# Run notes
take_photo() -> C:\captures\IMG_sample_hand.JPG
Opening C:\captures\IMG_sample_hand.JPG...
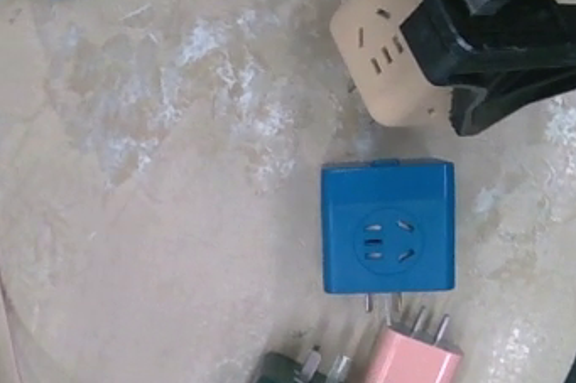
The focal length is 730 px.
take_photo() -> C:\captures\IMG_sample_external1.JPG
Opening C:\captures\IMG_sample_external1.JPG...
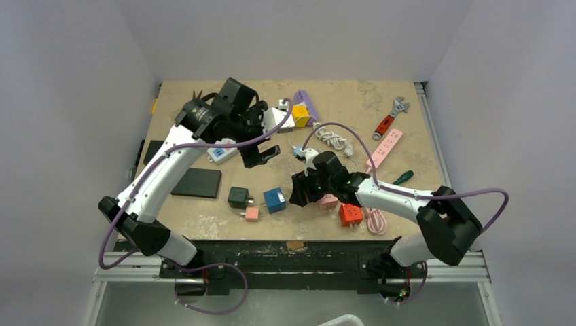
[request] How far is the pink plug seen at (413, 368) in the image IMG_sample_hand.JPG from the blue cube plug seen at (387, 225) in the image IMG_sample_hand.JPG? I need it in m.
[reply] 0.086 m.
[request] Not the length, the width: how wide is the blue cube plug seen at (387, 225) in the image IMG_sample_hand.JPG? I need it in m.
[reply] 0.059 m.
